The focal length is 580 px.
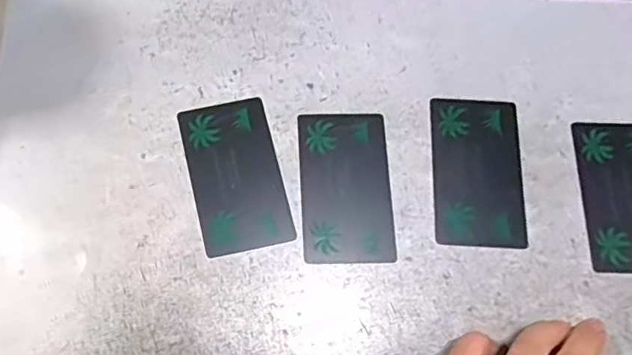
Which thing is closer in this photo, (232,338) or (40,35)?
(232,338)

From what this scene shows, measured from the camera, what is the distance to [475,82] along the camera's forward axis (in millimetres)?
356

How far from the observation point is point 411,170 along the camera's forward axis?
1.091ft

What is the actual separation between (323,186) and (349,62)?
0.080 meters

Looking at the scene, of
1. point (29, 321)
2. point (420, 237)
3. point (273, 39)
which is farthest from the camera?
point (273, 39)

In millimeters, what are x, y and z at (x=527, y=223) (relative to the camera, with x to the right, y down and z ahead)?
(113, 26, 331)

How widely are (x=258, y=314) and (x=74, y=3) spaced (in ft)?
0.710

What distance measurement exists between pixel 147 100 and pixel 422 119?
0.519 ft

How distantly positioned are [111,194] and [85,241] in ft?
0.095

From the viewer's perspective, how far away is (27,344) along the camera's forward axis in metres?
0.267

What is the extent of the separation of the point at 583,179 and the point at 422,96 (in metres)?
0.099

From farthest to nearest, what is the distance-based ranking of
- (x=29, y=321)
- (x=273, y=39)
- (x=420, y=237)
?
(x=273, y=39) > (x=420, y=237) > (x=29, y=321)

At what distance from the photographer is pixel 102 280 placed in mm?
285

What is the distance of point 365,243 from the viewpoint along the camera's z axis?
31.4cm

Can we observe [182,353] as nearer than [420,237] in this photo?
Yes

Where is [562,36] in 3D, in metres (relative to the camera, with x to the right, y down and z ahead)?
(0.144, -0.083, 0.375)

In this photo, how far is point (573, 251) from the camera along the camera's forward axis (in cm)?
32.9

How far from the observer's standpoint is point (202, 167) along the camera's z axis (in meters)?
0.316

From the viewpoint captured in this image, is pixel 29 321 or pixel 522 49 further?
pixel 522 49

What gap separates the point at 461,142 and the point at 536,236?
0.064 meters

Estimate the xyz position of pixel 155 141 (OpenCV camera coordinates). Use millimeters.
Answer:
(-90, -20, 318)

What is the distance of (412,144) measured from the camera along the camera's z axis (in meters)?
0.339

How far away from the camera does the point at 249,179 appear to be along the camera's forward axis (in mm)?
318
